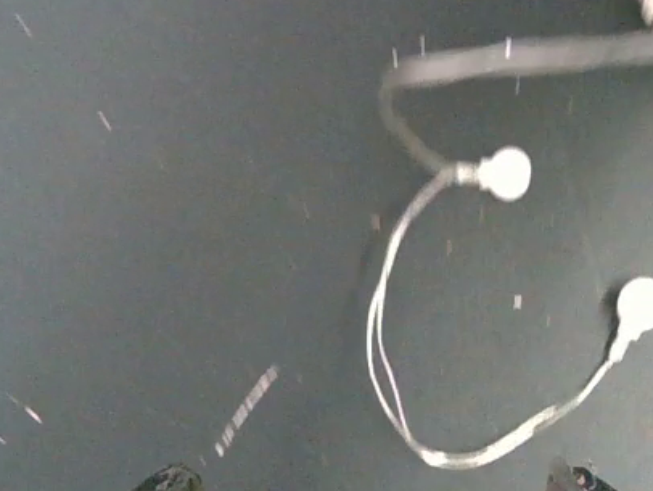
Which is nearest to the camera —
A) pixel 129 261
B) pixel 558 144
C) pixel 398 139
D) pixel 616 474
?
pixel 616 474

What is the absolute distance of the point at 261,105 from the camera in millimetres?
278

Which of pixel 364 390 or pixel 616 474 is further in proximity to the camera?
pixel 364 390

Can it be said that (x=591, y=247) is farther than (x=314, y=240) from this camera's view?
No

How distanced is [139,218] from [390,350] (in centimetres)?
12.8

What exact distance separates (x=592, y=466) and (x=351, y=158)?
0.148 meters

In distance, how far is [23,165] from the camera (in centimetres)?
31.3

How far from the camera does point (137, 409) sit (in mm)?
268

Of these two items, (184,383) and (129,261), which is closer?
(184,383)

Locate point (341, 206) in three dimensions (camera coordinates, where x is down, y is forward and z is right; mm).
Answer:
(-15, 257, 7)

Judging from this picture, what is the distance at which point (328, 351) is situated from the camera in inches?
9.71

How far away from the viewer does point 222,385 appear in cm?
25.8

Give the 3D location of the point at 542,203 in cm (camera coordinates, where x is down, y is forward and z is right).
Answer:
(-1.6, 23.2, 8.1)

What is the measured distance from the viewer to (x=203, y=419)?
10.15 inches

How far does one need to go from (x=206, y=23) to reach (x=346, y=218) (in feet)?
0.382

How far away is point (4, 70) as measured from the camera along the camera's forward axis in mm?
329

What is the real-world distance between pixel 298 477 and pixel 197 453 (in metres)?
0.045

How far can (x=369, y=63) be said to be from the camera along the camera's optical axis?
0.874 feet

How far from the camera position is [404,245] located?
246 mm

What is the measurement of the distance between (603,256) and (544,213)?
2.7 centimetres

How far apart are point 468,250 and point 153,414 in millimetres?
147

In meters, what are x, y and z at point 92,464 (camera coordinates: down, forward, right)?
(0.093, 0.270, -0.099)

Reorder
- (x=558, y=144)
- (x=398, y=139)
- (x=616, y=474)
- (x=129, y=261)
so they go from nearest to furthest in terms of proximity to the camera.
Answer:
(x=616, y=474)
(x=558, y=144)
(x=398, y=139)
(x=129, y=261)
